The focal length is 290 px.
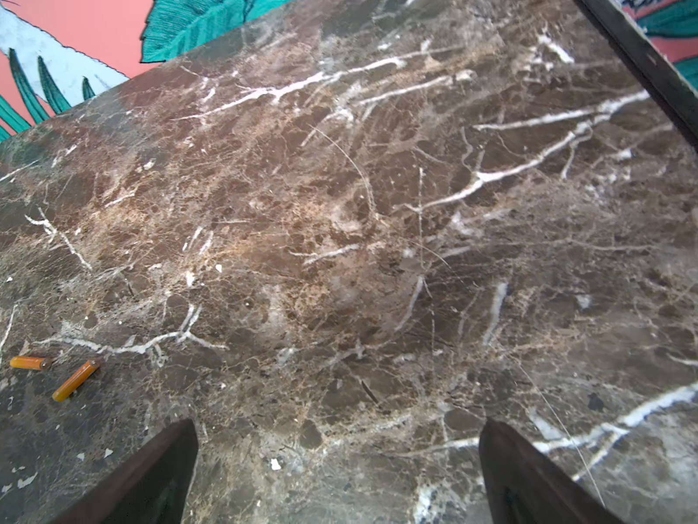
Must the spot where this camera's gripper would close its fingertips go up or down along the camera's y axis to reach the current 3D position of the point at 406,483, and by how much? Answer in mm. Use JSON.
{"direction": "down", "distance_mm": 73}

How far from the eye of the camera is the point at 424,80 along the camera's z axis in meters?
0.28

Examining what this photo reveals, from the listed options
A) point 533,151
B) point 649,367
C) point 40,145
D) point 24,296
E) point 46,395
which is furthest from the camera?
point 40,145

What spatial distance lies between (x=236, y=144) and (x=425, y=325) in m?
0.26

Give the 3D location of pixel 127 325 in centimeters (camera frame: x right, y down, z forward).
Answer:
(-21.0, 5.7, 26.5)

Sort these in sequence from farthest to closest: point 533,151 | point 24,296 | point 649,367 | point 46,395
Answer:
point 24,296 → point 46,395 → point 533,151 → point 649,367

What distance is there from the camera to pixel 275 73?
34.0 cm

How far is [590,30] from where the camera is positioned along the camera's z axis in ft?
0.85

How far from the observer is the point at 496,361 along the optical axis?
0.19 m

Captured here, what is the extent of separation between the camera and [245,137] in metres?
0.32

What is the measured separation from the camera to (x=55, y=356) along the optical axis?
274 mm

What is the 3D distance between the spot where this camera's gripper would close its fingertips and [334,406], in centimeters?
11.6

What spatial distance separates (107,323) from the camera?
0.27 m

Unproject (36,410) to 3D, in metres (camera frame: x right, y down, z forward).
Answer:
(-0.293, 0.130, 0.256)

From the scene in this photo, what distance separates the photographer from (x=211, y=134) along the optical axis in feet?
1.08

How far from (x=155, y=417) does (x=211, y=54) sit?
0.40 meters

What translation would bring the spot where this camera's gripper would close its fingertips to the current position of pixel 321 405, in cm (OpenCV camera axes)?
(-1.4, 4.1, 11.0)

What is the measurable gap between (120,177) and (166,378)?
0.25m

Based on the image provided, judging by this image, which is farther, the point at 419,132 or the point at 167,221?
the point at 167,221

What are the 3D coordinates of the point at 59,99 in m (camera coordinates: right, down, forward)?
(-0.464, -0.243, 0.454)

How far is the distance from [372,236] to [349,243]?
1.9 centimetres

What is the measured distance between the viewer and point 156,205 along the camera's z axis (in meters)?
0.31

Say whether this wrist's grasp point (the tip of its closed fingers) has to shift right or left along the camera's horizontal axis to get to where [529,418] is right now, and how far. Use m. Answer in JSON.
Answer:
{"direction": "right", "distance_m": 0.111}

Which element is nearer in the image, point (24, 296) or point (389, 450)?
point (389, 450)

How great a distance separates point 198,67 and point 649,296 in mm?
497

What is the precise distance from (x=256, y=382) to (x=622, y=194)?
0.28m

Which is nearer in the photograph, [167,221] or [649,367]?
[649,367]
